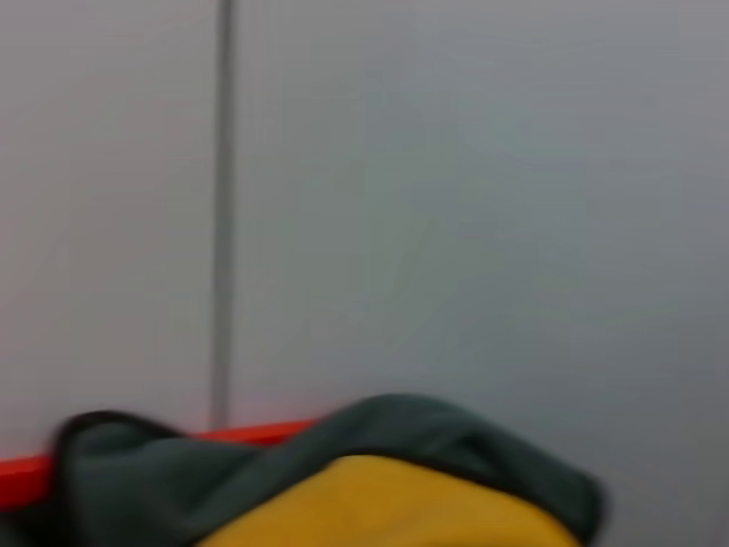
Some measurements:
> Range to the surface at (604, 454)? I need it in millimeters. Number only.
475
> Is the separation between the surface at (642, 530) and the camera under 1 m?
Yes
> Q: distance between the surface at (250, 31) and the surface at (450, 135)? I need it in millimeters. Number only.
103
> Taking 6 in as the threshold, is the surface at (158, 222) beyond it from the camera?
Yes
